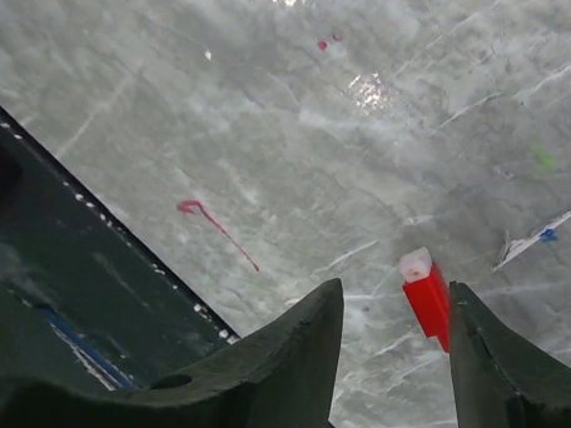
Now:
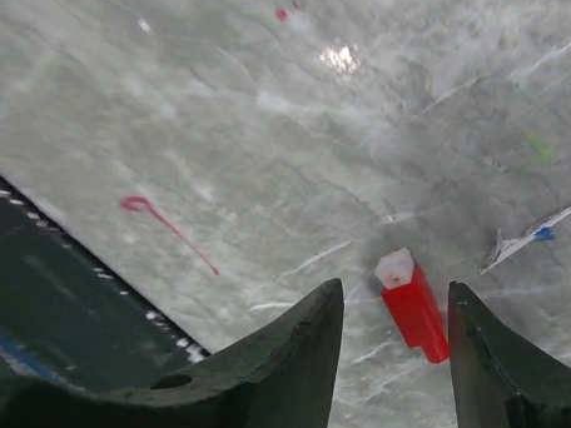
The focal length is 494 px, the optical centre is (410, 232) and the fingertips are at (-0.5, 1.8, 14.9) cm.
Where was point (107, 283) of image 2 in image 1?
[161, 278]
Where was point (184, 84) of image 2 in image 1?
[238, 103]
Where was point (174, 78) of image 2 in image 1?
[230, 98]
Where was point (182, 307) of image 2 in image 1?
[225, 300]
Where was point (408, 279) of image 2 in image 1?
[427, 274]
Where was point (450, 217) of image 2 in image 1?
[464, 219]
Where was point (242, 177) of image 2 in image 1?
[283, 183]
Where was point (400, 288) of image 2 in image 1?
[419, 282]
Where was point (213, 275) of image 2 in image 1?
[254, 272]
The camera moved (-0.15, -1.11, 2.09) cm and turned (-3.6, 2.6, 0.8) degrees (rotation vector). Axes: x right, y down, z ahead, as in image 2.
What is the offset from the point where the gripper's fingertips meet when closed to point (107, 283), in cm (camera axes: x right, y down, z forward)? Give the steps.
In image 1: (161, 278)
Lens distortion: small
Corrected for the turn = (161, 278) rotated by (3.6, -2.6, -0.8) degrees = (134, 251)
Parallax in y = 251 - 283 = -32 px
Pixels from centre = 251 - 232 = 19 px
Depth = (focal length * move down - pixels from centre * move ahead) / parallax = (494 * (-1.11) - 19 * 2.09) / (-32) = (-548.34 - 39.71) / (-32) = -588.05 / (-32) = 18.4 cm
Right of the camera = (x - centre x) * depth / focal length = (107 - 410) * 18.4 / 494 = -11.3 cm
Down from the camera = (y - centre y) * depth / focal length = (283 - 232) * 18.4 / 494 = 1.9 cm
From the fingertips = (right, down, depth) - fingertips = (-11.3, 1.9, 18.4) - (-0.5, 1.8, 14.9) = (-10.8, 0.1, 3.5) cm
Would the fingertips close on that exact spot? no
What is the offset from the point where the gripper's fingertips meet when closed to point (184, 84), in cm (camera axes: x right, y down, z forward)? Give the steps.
In image 1: (238, 103)
Lens distortion: small
Corrected for the turn = (238, 103) rotated by (3.6, -2.6, -0.8) degrees = (207, 69)
Parallax in x = 207 - 184 = 23 px
Pixels from centre = 207 - 410 = -203 px
Depth = (focal length * move right - pixels from centre * move ahead) / parallax = (494 * (-0.15) - (-203) * 2.09) / 23 = (-74.1 - (-424.27)) / 23 = 350.17 / 23 = 15.2 cm
Right of the camera = (x - centre x) * depth / focal length = (184 - 410) * 15.2 / 494 = -7.0 cm
Down from the camera = (y - centre y) * depth / focal length = (84 - 232) * 15.2 / 494 = -4.6 cm
From the fingertips = (right, down, depth) - fingertips = (-7.0, -4.6, 15.2) - (-0.5, 1.8, 14.9) = (-6.5, -6.4, 0.3) cm
Would the fingertips close on that exact spot? no
